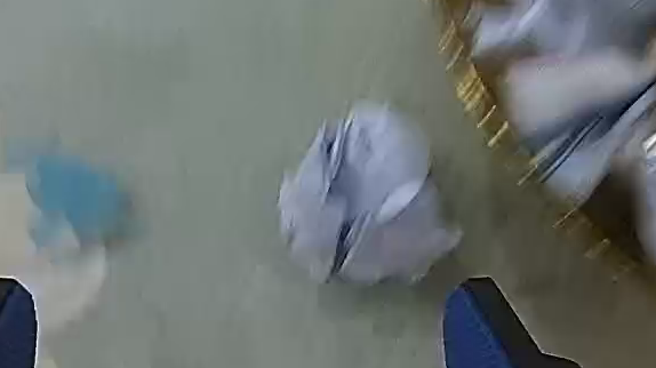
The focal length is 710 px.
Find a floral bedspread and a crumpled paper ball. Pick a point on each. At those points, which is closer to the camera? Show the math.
Floral bedspread: at (205, 4), depth ≈ 29.2 cm
Crumpled paper ball: at (365, 212), depth ≈ 19.3 cm
Compare the depths: 19.3 < 29.2
Closer: crumpled paper ball
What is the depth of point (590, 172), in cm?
15.0
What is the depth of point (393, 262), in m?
0.197
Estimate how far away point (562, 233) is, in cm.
20.4
